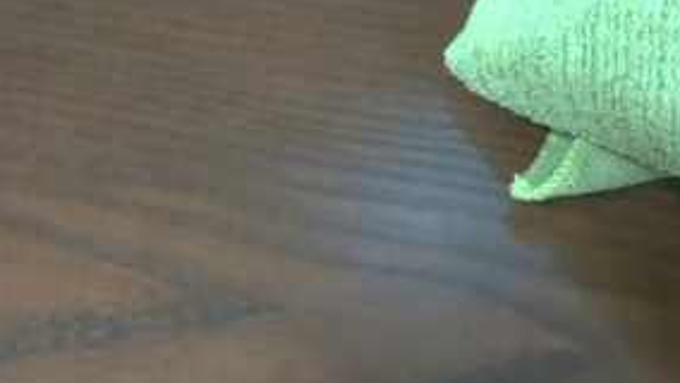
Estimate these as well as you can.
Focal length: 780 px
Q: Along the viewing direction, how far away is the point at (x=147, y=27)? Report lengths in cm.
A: 23.8 cm from the camera.
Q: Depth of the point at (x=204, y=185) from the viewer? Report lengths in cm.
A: Approximately 21.1 cm.
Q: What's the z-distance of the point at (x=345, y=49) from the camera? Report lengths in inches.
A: The depth is 9.2 in.
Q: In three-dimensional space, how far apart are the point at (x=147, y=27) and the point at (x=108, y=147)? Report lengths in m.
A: Around 0.042 m.
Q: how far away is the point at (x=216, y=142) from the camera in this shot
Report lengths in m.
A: Depth: 0.218 m.
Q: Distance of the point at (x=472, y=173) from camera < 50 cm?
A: yes
